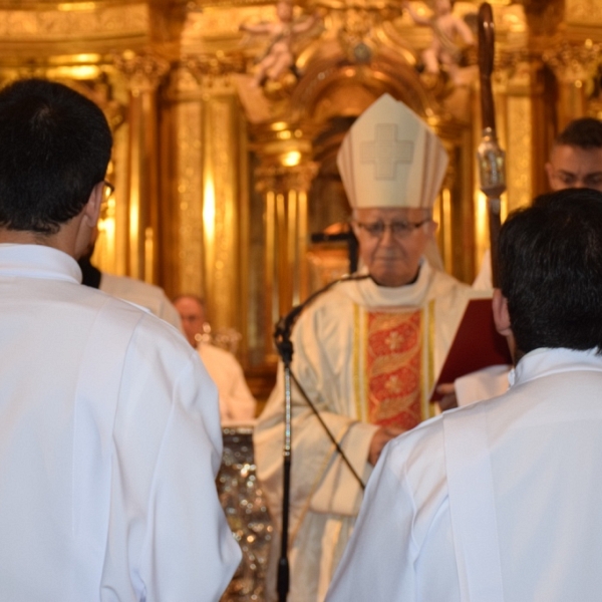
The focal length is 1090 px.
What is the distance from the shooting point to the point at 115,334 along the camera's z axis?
2.02 meters

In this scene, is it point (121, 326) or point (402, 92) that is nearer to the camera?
point (121, 326)

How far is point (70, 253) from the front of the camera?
2.15 meters

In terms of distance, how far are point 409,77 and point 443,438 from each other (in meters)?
7.89

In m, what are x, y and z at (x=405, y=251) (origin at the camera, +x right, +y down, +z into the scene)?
(0.41, -0.19, 4.23)

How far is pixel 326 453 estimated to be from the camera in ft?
13.0

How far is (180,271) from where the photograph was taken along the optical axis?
32.6ft

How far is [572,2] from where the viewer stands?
9.47 meters

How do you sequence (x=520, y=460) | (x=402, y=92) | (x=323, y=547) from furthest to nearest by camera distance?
1. (x=402, y=92)
2. (x=323, y=547)
3. (x=520, y=460)

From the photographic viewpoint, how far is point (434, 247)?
4625 millimetres

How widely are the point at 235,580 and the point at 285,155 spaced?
5.13 meters

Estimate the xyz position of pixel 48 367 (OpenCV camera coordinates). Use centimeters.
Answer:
(-46, 12, 201)

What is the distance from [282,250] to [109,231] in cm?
157

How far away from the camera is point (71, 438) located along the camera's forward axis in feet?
6.50

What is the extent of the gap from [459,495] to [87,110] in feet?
3.33

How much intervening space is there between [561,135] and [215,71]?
606 cm

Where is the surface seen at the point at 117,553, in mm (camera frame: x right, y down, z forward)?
(-331, 456, 1972)

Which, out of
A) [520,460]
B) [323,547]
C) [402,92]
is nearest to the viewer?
[520,460]

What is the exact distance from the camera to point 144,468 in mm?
1969

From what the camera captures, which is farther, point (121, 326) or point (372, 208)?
point (372, 208)

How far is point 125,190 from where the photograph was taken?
9.77 m

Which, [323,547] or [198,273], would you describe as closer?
[323,547]

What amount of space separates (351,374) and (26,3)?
694cm
